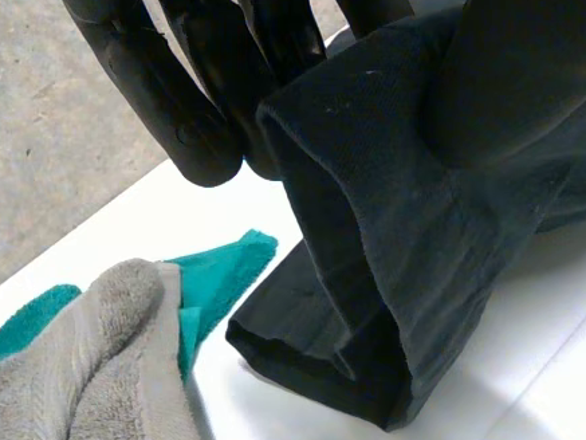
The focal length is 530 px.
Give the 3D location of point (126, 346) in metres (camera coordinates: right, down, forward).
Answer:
(-0.089, 0.068, 0.297)

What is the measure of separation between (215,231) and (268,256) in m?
0.096

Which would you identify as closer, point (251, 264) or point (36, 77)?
point (251, 264)

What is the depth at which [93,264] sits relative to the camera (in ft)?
1.762

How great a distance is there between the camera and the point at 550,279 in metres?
0.224

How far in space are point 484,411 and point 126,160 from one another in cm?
54.3

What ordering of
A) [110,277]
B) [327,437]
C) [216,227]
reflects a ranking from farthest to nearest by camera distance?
[216,227] > [110,277] > [327,437]

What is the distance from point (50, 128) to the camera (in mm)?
598

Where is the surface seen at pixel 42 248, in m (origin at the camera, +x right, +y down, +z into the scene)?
(-0.288, 0.032, 0.632)

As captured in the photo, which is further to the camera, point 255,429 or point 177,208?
point 177,208

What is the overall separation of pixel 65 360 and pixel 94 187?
391 mm

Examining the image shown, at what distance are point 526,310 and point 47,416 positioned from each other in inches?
8.60

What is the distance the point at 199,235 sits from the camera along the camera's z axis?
46.5 cm

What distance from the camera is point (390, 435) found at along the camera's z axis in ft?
0.693

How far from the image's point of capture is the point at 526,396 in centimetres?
19.4

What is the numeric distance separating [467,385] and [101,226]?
48.7 cm

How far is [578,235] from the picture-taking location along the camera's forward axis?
0.233 meters

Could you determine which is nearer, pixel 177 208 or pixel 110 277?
pixel 110 277

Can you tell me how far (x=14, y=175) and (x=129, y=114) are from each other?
5.47 inches

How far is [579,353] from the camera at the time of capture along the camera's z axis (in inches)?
7.68

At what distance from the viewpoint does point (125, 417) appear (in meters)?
0.240

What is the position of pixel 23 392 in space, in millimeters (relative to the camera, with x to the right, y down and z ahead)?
(-132, 84, 274)

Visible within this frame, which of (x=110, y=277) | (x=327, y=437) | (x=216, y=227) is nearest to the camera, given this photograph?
(x=327, y=437)
